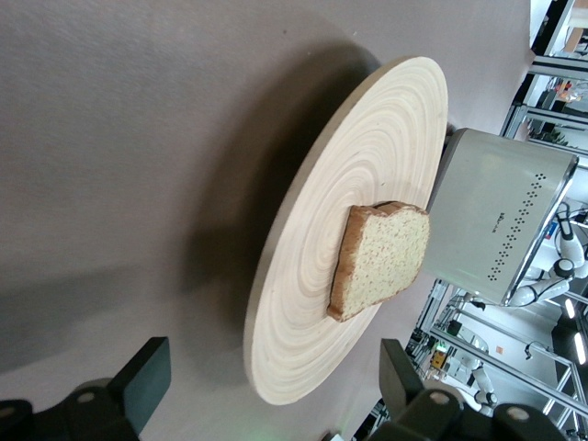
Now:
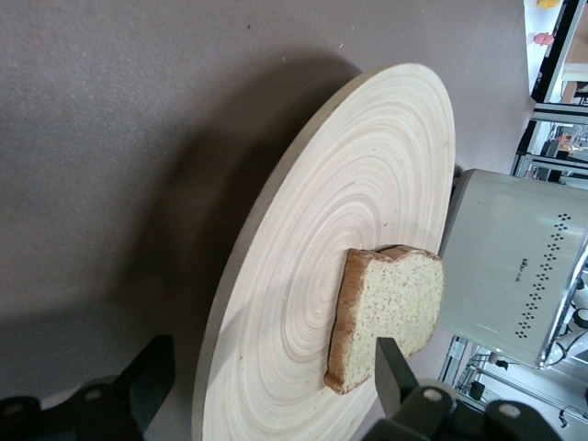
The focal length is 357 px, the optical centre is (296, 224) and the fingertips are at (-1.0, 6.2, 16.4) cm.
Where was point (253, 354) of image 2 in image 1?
[279, 289]
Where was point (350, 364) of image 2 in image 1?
[348, 298]
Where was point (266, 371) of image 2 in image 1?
[286, 302]
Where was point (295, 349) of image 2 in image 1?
[306, 286]
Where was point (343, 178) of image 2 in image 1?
[351, 150]
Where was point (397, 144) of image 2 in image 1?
[397, 118]
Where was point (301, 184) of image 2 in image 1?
[322, 160]
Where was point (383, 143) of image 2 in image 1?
[385, 118]
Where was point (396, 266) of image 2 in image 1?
[390, 220]
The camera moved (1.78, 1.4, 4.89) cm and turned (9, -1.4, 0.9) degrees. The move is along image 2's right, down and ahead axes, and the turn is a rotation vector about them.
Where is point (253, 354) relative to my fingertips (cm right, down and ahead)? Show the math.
Same point in image 1: (279, 289)
Lens distortion: small
With the camera's turn undone = (279, 289) rotated by (-9, 1.4, -0.9) degrees = (289, 349)
Shift in x = 289 − 253 = 36 px
Pixels from centre = 289 − 296 = -7 px
Depth = (focal length × move right − pixels from centre × move ahead) ÷ shift = (357 × 1.78 − (-7) × 4.89) ÷ 36 = (635.46 − (-34.23)) ÷ 36 = 669.69 ÷ 36 = 18.6 cm
Right of the camera = (x − centre x) × depth ÷ focal length = (253 − 296) × 18.6 ÷ 357 = -2.2 cm
Down from the camera = (y − centre y) × depth ÷ focal length = (354 − 224) × 18.6 ÷ 357 = 6.8 cm
Offset = (right, down, depth) − fingertips = (-2.2, 6.8, 18.6) − (-1.0, 6.2, 16.4) = (-1.2, 0.6, 2.2) cm
Between the fingers? no
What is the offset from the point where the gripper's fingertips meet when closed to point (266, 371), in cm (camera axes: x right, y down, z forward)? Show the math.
Same point in image 1: (286, 302)
Lens distortion: small
With the camera's turn undone = (286, 302) rotated by (-9, 1.4, -0.9) degrees = (296, 363)
Shift in x = 296 − 266 = 30 px
Pixels from centre = 296 − 296 = 0 px
Depth = (focal length × move right − pixels from centre × move ahead) ÷ shift = (357 × 1.78 − 0 × 4.89) ÷ 30 = (635.46 − 0) ÷ 30 = 635.46 ÷ 30 = 21.2 cm
Right of the camera = (x − centre x) × depth ÷ focal length = (266 − 296) × 21.2 ÷ 357 = -1.8 cm
Down from the camera = (y − centre y) × depth ÷ focal length = (371 − 224) × 21.2 ÷ 357 = 8.7 cm
Offset = (right, down, depth) − fingertips = (-1.8, 8.7, 21.2) − (-1.0, 6.2, 16.4) = (-0.8, 2.5, 4.8) cm
Between the fingers? no
